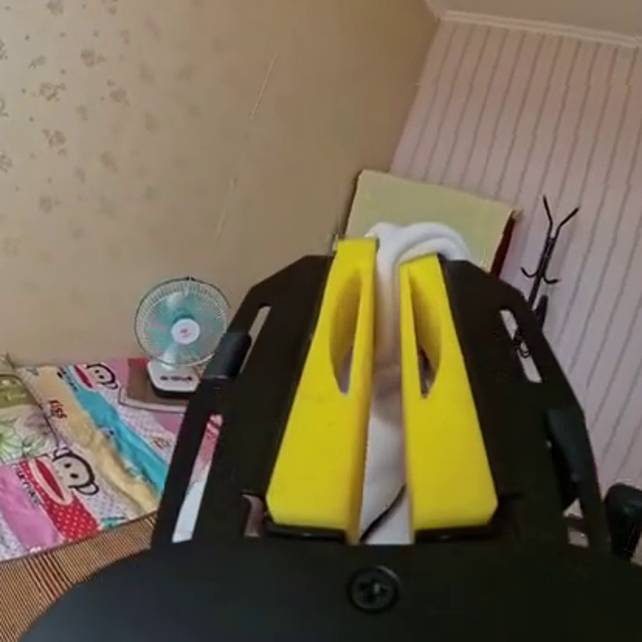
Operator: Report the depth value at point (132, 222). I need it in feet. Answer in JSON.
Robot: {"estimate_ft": 4.6}
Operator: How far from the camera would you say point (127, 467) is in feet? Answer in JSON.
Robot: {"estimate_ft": 3.5}
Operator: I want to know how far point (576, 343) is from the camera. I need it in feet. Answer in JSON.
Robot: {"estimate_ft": 6.2}
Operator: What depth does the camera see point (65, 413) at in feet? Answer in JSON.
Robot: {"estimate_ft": 3.8}
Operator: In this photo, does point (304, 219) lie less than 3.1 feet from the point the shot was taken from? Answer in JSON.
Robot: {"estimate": false}
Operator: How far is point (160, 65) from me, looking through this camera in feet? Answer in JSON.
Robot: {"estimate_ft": 4.0}
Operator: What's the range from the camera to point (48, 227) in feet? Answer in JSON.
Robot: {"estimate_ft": 3.9}
